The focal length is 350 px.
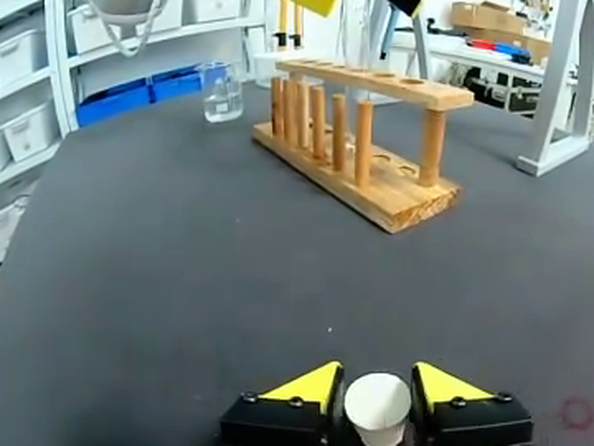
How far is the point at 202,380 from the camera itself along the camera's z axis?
13.8 centimetres

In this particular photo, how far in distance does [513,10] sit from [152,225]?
4709 millimetres

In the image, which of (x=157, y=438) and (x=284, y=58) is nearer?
(x=157, y=438)

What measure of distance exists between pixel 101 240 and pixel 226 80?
0.303 metres

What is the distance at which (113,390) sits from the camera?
0.134m

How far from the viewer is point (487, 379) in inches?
4.58

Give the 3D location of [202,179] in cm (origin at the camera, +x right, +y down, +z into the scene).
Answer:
(-9.0, -4.1, 31.6)

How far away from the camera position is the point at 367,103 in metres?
0.212

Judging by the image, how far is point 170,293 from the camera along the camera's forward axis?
18.8 centimetres

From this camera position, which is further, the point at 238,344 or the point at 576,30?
the point at 576,30

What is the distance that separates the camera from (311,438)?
2.70 inches

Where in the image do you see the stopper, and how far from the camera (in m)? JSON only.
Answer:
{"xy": [377, 408], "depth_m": 0.086}

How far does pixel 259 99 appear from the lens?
1.920 feet

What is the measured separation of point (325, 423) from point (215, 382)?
0.076m

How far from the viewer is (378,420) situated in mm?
84

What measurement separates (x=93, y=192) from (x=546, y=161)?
467mm

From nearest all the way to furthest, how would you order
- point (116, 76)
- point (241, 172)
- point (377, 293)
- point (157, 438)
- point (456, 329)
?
point (157, 438)
point (456, 329)
point (377, 293)
point (241, 172)
point (116, 76)

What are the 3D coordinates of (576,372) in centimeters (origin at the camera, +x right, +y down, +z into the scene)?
(11.8, 6.6, 10.5)
